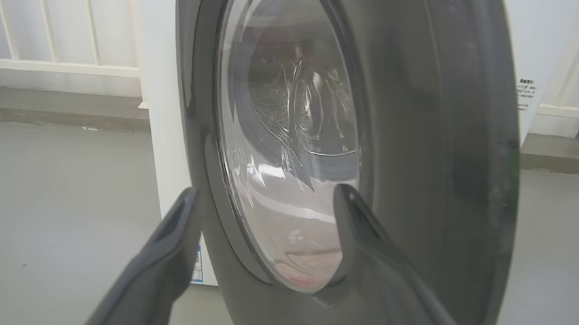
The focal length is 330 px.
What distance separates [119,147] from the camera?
120.1cm

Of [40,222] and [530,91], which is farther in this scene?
[40,222]

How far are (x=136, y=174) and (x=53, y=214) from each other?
0.26 metres

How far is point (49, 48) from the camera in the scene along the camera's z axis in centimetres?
121.4

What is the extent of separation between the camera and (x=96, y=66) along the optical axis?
4.066ft

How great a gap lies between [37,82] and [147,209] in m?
0.98

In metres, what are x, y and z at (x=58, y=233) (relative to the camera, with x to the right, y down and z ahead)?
(-0.589, 0.185, 0.804)

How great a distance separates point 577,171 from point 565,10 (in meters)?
1.32

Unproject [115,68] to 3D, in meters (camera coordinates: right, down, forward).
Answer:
(-0.689, -0.371, 1.240)

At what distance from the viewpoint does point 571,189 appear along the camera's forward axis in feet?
4.10

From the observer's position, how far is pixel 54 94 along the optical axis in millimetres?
1397

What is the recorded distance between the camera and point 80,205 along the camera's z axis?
2.983ft

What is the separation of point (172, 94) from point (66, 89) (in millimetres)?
1261

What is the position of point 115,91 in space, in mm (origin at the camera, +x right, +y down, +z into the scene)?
(-765, -308, 1377)

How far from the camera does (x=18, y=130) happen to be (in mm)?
1292

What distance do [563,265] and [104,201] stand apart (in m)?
1.25

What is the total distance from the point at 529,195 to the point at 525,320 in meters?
0.64

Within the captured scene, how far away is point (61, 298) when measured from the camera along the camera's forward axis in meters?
0.65

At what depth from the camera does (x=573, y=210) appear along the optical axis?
1.12 m
